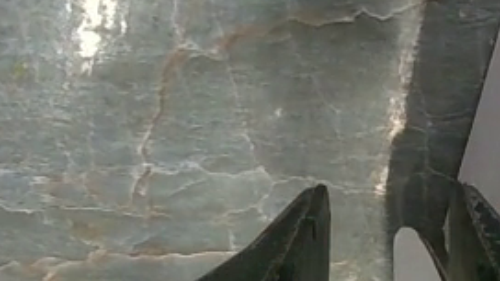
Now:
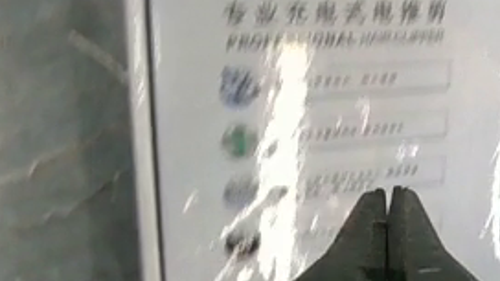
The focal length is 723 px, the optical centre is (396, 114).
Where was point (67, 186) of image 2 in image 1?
out of view
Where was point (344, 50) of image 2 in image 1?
out of view
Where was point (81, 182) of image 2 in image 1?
out of view
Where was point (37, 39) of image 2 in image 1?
out of view
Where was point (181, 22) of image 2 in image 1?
out of view
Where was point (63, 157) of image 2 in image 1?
out of view
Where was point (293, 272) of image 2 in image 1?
out of view
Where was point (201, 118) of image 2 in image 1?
out of view
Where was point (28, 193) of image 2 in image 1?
out of view
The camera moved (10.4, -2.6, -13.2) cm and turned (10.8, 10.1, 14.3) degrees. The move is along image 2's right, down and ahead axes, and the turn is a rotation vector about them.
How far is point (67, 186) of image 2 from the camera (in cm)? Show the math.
Same point in image 1: out of view, so can't triangulate
Depth by eye ~ 29.8 cm
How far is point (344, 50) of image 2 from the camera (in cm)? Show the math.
Same point in image 1: out of view, so can't triangulate
Depth by eye ~ 26.8 cm
